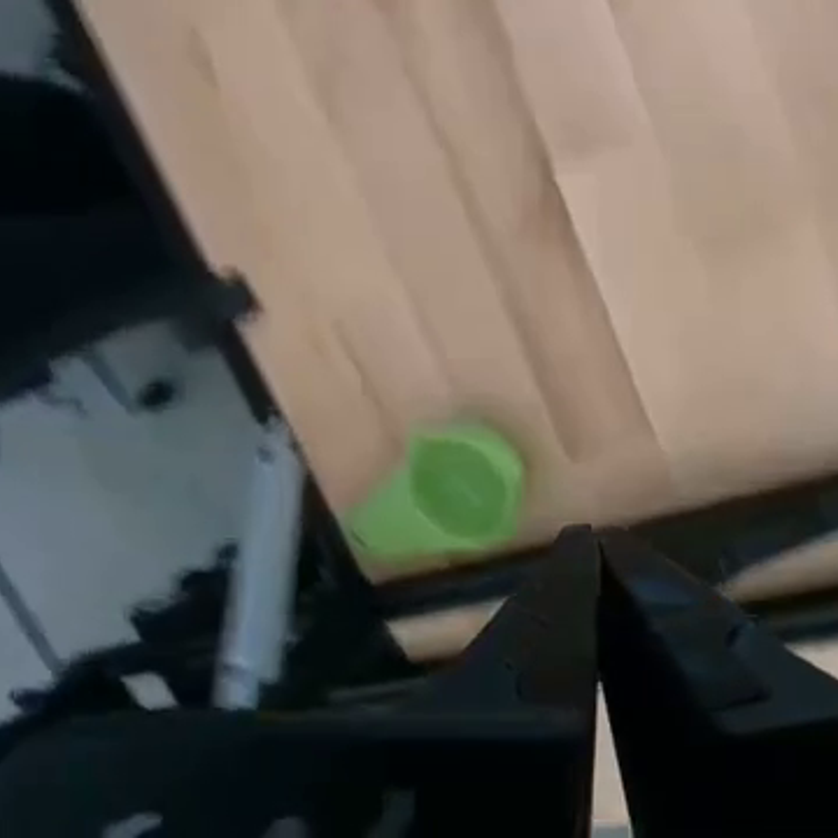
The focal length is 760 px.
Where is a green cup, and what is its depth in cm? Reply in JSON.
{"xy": [438, 508], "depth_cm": 37.3}
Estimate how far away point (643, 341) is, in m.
0.339
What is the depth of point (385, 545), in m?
0.409
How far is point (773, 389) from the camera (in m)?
0.327
